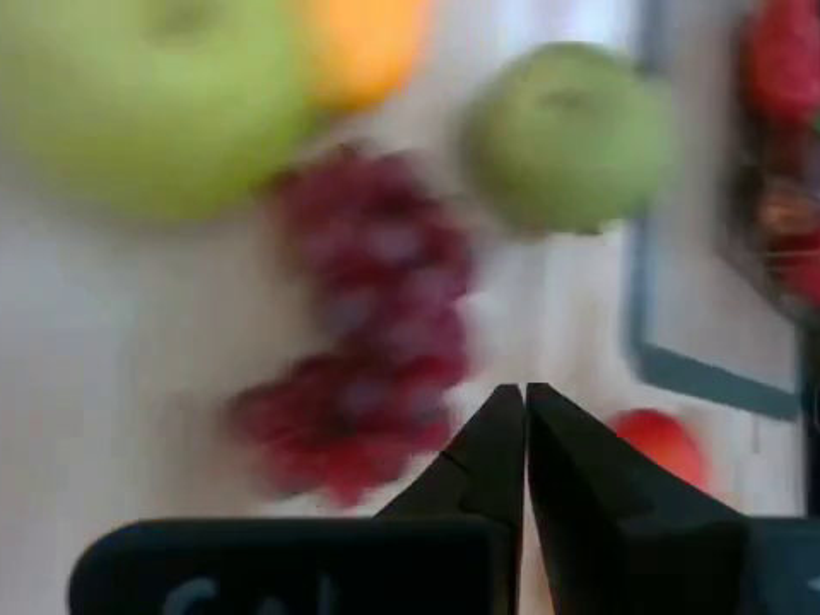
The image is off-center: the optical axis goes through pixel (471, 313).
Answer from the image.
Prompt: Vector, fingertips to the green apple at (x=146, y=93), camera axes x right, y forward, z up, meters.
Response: -0.075, 0.000, 0.063

